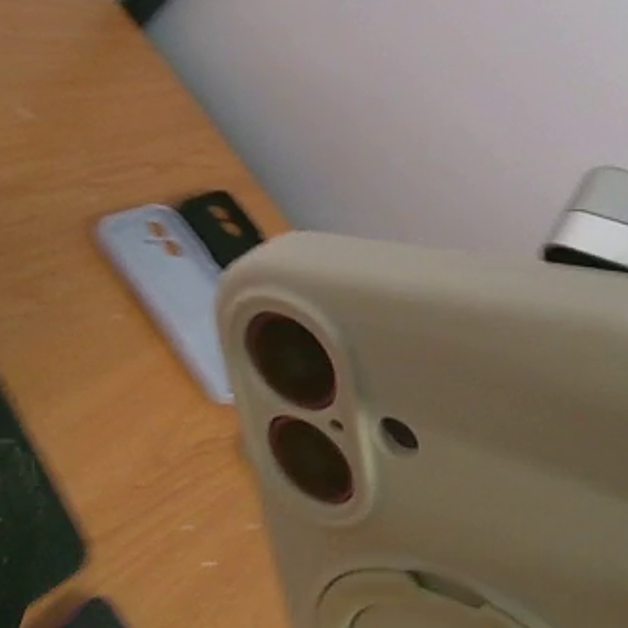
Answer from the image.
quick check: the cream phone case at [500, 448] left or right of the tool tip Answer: Easy: right.
